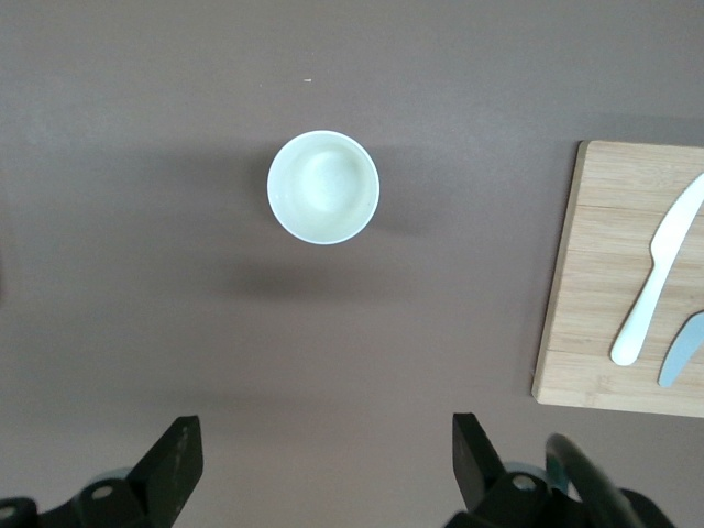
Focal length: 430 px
Question: When listing objects in order starting from the image's left edge, does the white knife near [660, 270] come before or after the gripper?
Answer: after

Question: From the camera's perspective, should a hand pushing the white knife near [660, 270] sideways toward the gripper start on its right or left side?
Answer: right

